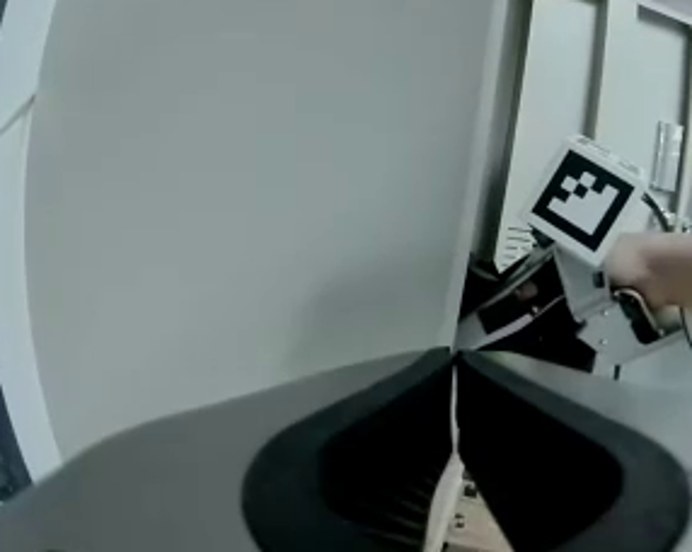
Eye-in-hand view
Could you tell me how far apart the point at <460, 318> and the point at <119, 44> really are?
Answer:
About 27.4 cm.
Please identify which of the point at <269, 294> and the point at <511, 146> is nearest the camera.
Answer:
The point at <269, 294> is nearer.
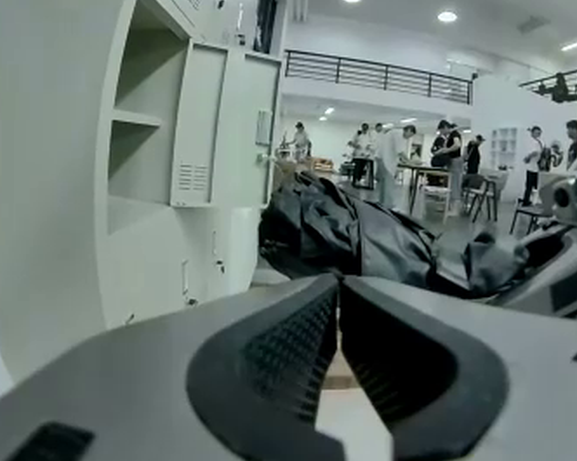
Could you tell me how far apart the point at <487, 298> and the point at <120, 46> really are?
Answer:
About 54.5 cm.
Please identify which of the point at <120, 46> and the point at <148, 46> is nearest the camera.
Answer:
The point at <120, 46> is nearer.
